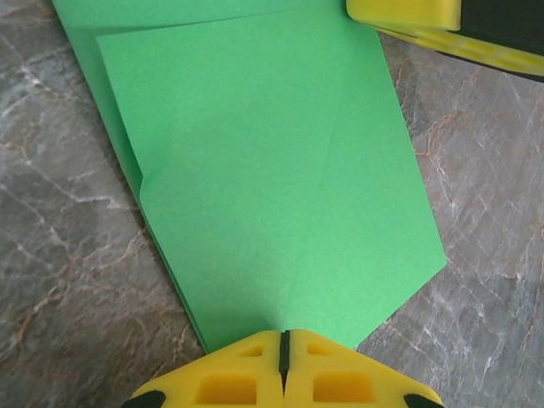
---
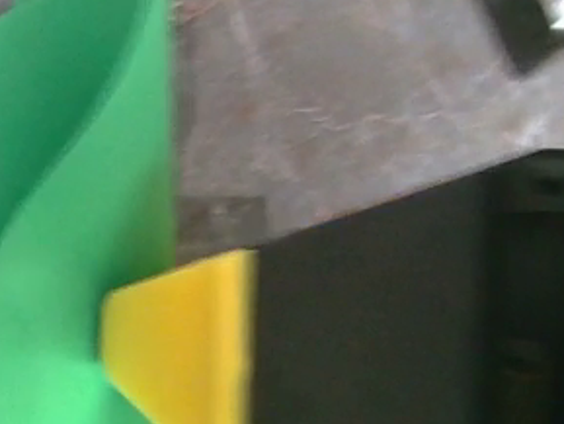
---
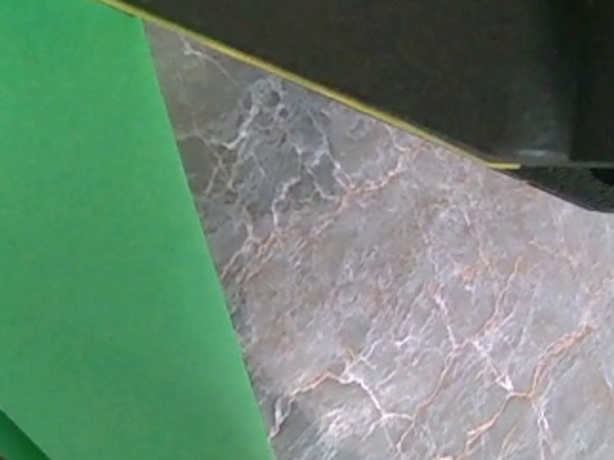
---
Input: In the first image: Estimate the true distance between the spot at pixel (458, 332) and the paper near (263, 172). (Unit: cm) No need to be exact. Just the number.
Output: 10
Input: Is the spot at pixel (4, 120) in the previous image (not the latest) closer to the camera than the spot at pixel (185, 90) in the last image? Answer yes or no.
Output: no
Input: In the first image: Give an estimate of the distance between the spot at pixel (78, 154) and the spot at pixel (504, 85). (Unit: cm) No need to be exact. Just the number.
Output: 18
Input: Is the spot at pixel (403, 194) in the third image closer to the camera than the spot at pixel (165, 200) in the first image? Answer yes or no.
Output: no
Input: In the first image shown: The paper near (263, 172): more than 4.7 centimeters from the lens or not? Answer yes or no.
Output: yes
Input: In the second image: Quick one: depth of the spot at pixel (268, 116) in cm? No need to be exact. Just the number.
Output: 18
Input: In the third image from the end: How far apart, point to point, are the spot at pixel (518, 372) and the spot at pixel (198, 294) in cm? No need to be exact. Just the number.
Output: 16
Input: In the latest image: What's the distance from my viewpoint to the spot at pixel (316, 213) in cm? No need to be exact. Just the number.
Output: 12
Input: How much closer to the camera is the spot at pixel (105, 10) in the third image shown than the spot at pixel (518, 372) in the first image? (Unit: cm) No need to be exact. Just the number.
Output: 7
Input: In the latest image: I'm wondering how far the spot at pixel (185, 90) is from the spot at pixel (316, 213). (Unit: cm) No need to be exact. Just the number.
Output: 3
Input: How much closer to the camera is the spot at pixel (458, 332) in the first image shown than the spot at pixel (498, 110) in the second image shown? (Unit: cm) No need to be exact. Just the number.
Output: 13
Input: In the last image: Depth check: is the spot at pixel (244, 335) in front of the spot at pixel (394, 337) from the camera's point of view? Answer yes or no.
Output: yes
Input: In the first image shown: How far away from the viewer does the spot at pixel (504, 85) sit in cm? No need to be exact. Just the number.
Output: 17
